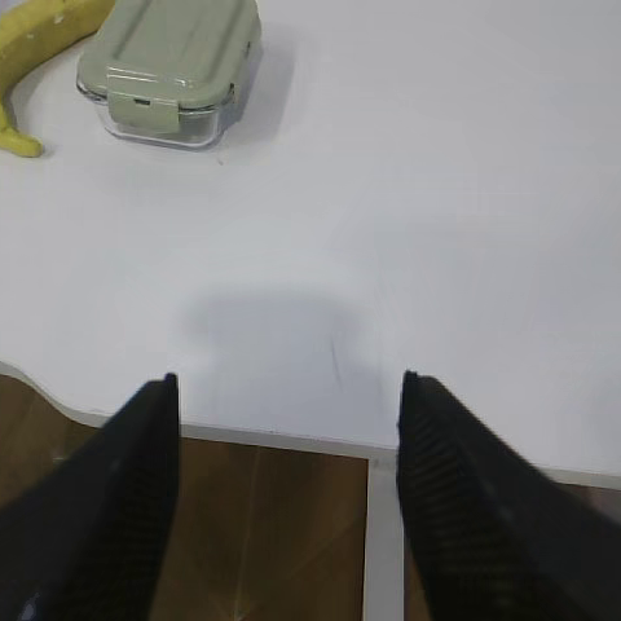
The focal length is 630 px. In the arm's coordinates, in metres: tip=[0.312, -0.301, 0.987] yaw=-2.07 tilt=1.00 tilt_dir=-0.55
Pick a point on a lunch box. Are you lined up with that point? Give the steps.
Lunch box: at (176, 65)
Where the gripper would land, going straight down: (249, 590)
Error right in the image ≈ -0.055 m
Error up in the image ≈ 0.316 m
Image right, in the arm's axes = (cos(yaw), sin(yaw)) = (cos(-2.07), sin(-2.07)) = (-0.479, -0.878)
Image up, in the arm's axes = (-sin(yaw), cos(yaw)) = (0.878, -0.479)
Move = error right · image right + error up · image up = -0.055 · (-0.479, -0.878) + 0.316 · (0.878, -0.479) = (0.304, -0.103) m
Goal = tip + move = (0.312, -0.301) + (0.304, -0.103) = (0.616, -0.404) m
Length of the move = √(0.304² + (-0.103)²) = 0.321 m
Lined up (within 0.02 m)? 0.321 ≥ 0.02, so no
